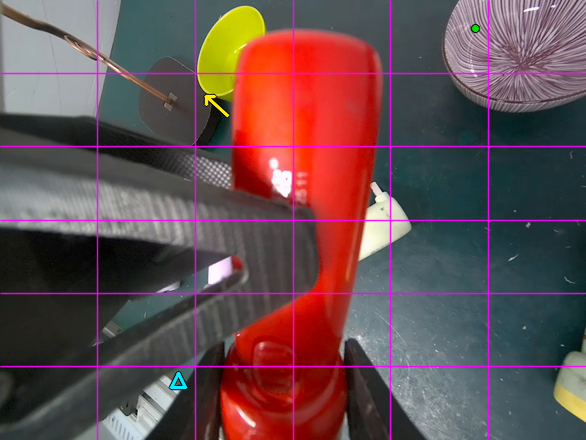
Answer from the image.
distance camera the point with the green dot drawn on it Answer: Approx. 19.7 cm.
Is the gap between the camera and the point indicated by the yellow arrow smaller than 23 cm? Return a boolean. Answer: False
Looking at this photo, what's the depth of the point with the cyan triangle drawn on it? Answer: Approx. 34.3 cm.
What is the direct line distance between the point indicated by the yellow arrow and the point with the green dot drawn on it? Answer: Approx. 32.9 cm.
